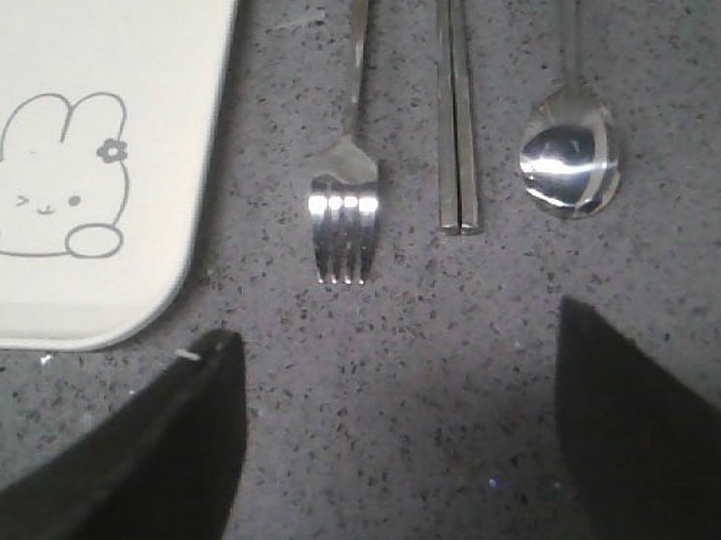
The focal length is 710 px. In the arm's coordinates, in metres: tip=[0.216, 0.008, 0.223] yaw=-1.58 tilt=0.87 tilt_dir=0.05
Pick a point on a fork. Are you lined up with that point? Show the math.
Fork: pixel (345, 173)
Where the gripper would land if lowered vertically: (436, 474)
Offset right in the picture ≈ -0.030 m
Offset up in the picture ≈ 0.105 m
Picture right, in the arm's axes = (cos(yaw), sin(yaw)) = (cos(-1.58), sin(-1.58)) = (-0.009, -1.000)
Picture up, in the arm's axes = (-sin(yaw), cos(yaw)) = (1.000, -0.009)
Move = offset right × picture right + offset up × picture up = -0.030 × (-0.009, -1.000) + 0.105 × (1.000, -0.009) = (0.105, 0.029) m
Goal = tip + move = (0.216, 0.008) + (0.105, 0.029) = (0.321, 0.037) m
Distance to move = √(0.105² + 0.029²) = 0.109 m
Lined up (within 0.02 m)? 0.109 ≥ 0.02, so no
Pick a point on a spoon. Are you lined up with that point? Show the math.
Spoon: pixel (571, 151)
Where the gripper would land if lowered vertically: (436, 474)
Offset right in the picture ≈ 0.056 m
Offset up in the picture ≈ 0.112 m
Picture right, in the arm's axes = (cos(yaw), sin(yaw)) = (cos(-1.58), sin(-1.58)) = (-0.009, -1.000)
Picture up, in the arm's axes = (-sin(yaw), cos(yaw)) = (1.000, -0.009)
Move = offset right × picture right + offset up × picture up = 0.056 × (-0.009, -1.000) + 0.112 × (1.000, -0.009) = (0.111, -0.057) m
Goal = tip + move = (0.216, 0.008) + (0.111, -0.057) = (0.327, -0.049) m
Distance to move = √(0.111² + (-0.057)²) = 0.125 m
Lined up (within 0.02 m)? 0.125 ≥ 0.02, so no
